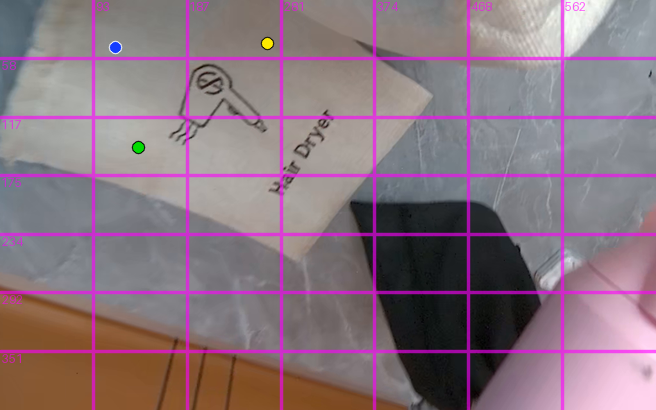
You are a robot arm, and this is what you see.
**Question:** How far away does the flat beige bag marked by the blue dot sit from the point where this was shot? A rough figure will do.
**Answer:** 346mm.

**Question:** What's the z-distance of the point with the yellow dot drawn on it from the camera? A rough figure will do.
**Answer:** 341mm.

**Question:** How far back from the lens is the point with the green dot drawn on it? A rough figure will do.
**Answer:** 389mm.

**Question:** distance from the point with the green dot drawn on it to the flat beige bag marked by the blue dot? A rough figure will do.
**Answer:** 73mm.

